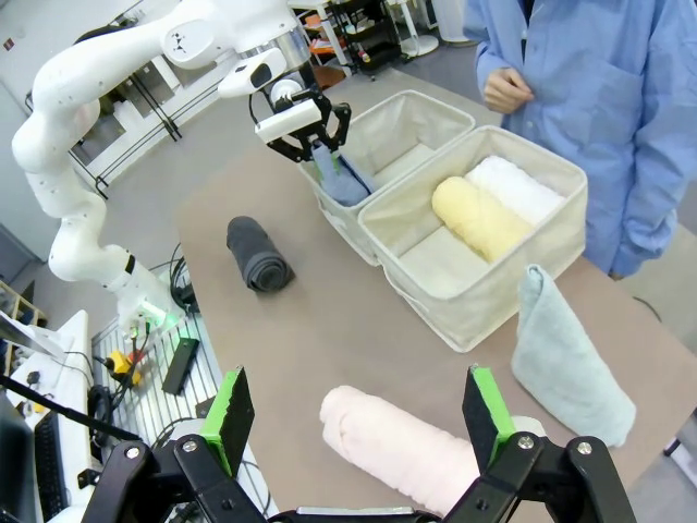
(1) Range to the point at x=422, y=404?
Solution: Roughly 520 mm
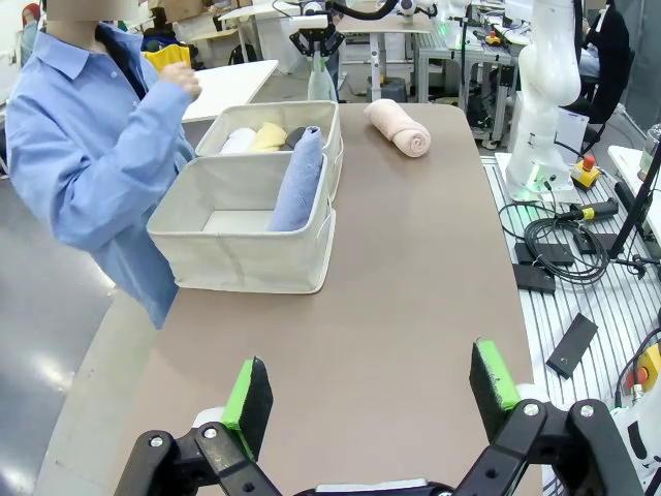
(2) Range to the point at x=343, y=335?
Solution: Roughly 558 mm
